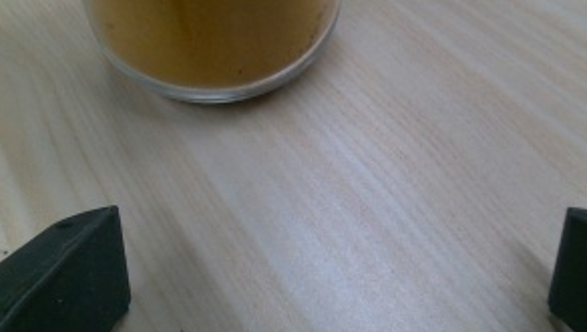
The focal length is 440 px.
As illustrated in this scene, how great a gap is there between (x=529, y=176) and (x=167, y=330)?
126 mm

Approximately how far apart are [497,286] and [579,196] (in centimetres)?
4.6

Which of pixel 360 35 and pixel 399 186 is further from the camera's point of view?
pixel 360 35

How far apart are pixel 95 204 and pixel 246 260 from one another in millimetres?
53

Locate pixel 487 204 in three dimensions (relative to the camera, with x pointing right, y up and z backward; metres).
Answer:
(0.063, -0.012, -0.141)

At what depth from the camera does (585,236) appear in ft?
0.267

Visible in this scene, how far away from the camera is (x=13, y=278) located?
0.064 meters

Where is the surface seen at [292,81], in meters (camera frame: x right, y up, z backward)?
(0.000, 0.032, -0.168)

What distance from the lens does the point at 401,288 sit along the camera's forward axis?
0.125m

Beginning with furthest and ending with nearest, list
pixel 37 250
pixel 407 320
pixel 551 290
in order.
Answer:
pixel 407 320 > pixel 551 290 > pixel 37 250

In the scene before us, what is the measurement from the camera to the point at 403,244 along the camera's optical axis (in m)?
0.133

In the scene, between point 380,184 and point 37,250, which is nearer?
point 37,250

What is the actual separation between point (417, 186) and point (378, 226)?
0.067 feet

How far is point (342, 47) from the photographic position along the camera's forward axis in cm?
17.9

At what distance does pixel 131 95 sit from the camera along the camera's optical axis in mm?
164

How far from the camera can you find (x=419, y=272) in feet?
0.421

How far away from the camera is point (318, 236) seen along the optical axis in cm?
13.4

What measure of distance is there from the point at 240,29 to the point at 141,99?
1.97 inches

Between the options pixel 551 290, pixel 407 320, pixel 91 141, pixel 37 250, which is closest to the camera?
pixel 37 250

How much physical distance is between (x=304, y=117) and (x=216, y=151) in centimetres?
3.4

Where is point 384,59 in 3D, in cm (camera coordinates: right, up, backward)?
(3.6, 4.2, -17.5)

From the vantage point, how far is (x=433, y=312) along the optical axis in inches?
4.79

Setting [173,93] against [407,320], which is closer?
[407,320]
